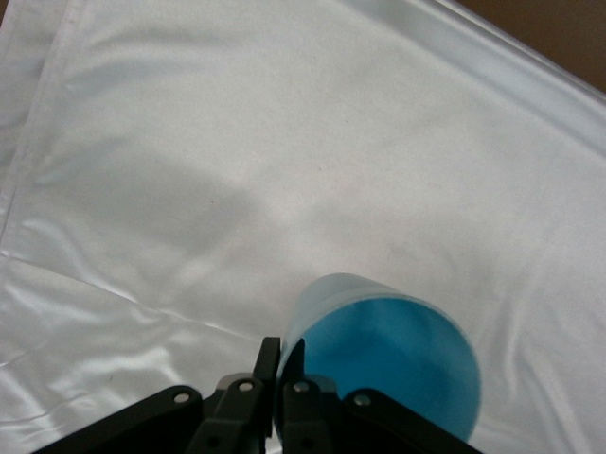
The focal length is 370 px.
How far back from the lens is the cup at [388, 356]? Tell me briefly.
Maybe 19.6 cm.
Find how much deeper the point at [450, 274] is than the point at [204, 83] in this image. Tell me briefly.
About 5.3 cm further away.
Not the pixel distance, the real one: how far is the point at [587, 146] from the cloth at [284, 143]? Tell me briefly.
28.0 cm
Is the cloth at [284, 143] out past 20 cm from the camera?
yes
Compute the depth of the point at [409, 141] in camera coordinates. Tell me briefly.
Estimated at 32.9 cm.
